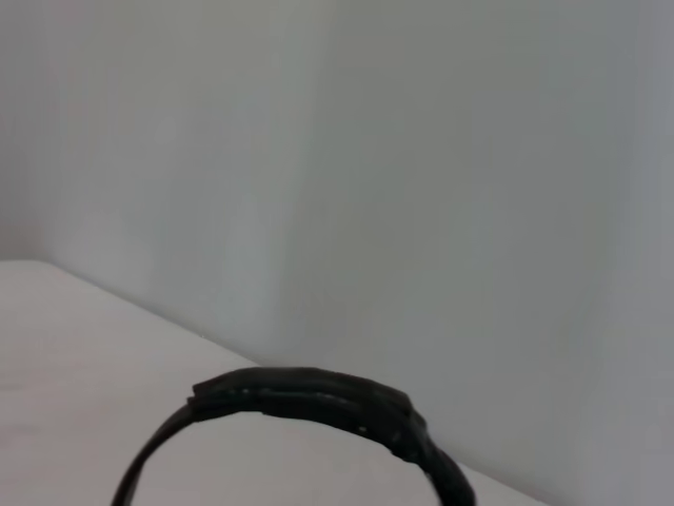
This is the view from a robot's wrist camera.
What's the additional depth of the point at [48, 297] compared with the point at [643, 95]? Answer in centimeters. Return JSON.
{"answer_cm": 32.0}

What distance is the point at [141, 345] from the camera at? Answer in centimeters. Return JSON.
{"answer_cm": 61.3}

Measure the straight-line distance from the point at [48, 297] to the point at [226, 180]. Answer in centimeters. Return JSON.
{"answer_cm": 25.8}

Which is further into the scene, the point at [226, 180] or the point at [524, 409]? Return JSON.
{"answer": "point at [226, 180]"}

please estimate depth for the point at [352, 86]
Answer in centimeters. Return JSON.
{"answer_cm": 52.6}

The point at [326, 40] is less than 40 cm from camera, true? Return JSON.
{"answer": false}

How much is the distance from the point at [352, 86] to the point at [643, 95]? Answer in centimeters. Return JSON.
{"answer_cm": 22.4}

